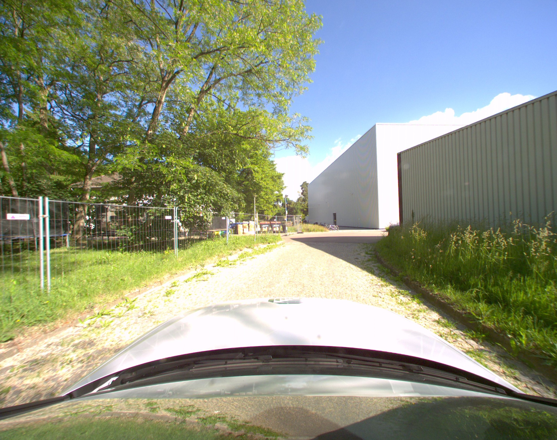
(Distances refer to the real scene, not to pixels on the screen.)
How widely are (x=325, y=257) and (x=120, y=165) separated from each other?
817 centimetres

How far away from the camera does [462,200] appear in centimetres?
929

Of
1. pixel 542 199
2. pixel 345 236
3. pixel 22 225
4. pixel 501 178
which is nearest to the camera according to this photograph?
pixel 542 199

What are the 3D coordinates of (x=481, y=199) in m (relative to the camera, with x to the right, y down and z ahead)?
(8.10, -0.77, 8.48)

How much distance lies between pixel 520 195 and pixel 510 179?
0.67m

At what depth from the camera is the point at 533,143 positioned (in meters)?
6.79

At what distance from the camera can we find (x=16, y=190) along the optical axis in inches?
496

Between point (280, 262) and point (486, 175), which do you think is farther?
point (486, 175)

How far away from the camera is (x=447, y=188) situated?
1001cm

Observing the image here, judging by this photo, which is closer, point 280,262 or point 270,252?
point 280,262

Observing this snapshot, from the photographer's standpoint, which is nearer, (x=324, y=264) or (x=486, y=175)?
(x=324, y=264)

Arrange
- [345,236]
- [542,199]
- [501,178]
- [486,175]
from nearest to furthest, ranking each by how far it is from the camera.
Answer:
[542,199], [501,178], [486,175], [345,236]

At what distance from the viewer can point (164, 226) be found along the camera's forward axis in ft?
31.9

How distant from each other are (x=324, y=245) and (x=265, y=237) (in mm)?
4048

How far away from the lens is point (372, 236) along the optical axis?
19.0 meters

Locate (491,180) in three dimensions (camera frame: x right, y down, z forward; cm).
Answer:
(810, -145, 806)

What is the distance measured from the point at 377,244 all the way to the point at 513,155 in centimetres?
567

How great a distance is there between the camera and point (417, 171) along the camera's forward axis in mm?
11931

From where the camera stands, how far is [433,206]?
1084 centimetres

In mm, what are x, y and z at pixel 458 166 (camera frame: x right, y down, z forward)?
(7956, -2324, 9392)

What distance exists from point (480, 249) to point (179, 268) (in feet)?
24.4

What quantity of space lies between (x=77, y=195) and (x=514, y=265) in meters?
25.2

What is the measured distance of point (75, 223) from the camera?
15.8 m
